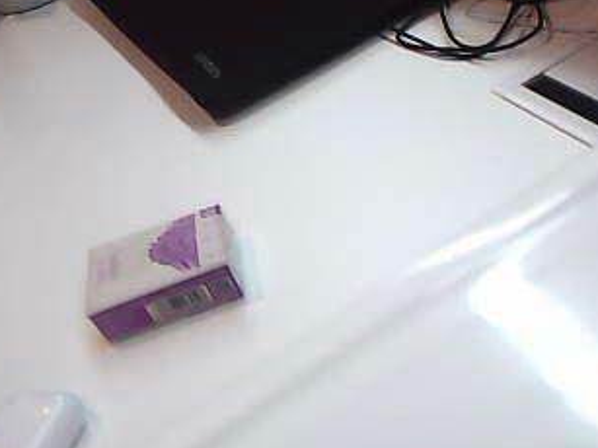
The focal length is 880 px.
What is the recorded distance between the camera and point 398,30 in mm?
614

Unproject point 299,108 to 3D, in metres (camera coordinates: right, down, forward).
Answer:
(0.000, -0.075, 0.582)

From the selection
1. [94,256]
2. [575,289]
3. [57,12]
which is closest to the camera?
[575,289]

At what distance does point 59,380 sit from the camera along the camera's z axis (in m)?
0.45

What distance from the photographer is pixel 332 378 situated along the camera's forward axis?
173 mm

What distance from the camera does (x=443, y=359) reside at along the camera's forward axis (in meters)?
0.17

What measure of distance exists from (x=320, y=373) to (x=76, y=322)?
33.7cm

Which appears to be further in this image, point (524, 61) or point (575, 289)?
point (524, 61)

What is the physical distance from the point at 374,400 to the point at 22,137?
57.1cm

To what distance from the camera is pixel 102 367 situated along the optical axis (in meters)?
0.45

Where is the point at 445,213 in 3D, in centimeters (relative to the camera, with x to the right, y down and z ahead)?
(7.5, -0.6, 45.2)

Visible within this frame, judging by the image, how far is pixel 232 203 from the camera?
52.3 cm

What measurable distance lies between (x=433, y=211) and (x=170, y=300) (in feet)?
0.47

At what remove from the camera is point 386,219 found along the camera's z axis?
465mm

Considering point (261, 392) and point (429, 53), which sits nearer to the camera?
point (261, 392)

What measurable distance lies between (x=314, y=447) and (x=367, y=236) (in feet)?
0.99

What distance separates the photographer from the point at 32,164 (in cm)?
64.2

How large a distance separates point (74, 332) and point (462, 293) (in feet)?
1.12

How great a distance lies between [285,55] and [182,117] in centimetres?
8.4

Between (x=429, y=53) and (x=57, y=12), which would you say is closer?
(x=429, y=53)

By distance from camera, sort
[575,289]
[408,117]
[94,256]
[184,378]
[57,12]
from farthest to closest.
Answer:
[57,12], [408,117], [94,256], [184,378], [575,289]

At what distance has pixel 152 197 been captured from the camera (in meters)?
0.56

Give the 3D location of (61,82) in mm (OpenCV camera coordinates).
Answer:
(-190, -113, 736)
